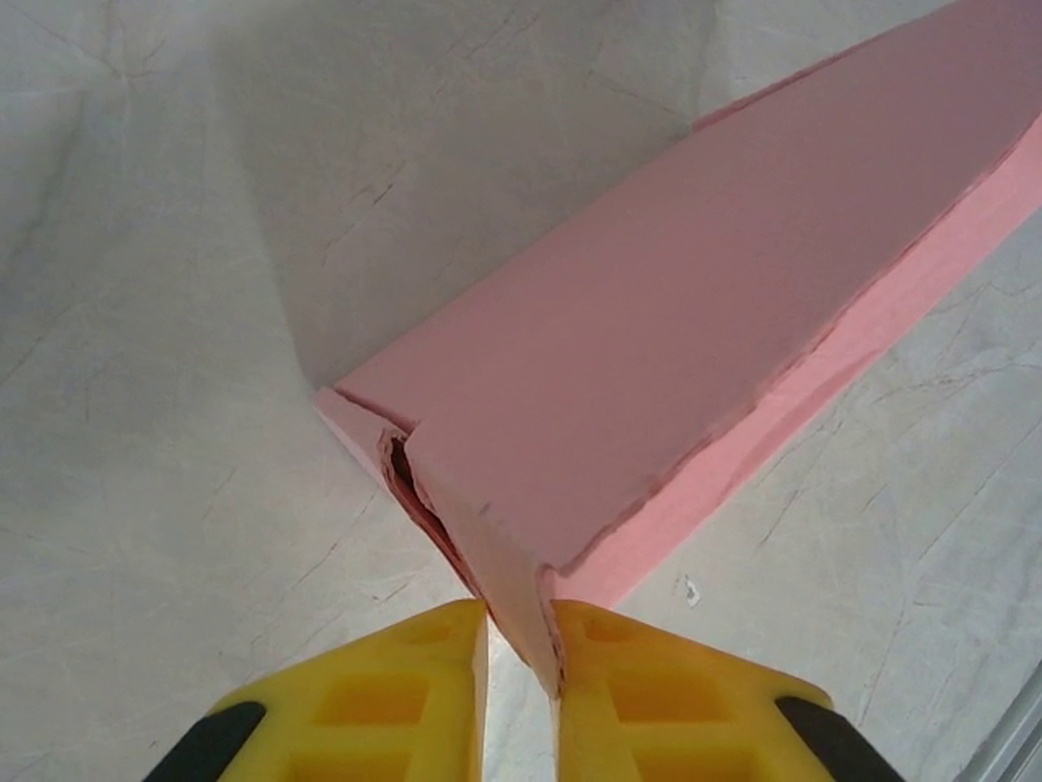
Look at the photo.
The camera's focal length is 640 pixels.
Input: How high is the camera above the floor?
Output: approximately 18.8 centimetres
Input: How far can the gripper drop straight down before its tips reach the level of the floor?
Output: approximately 10.2 centimetres
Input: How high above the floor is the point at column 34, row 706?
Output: approximately 0.0 centimetres
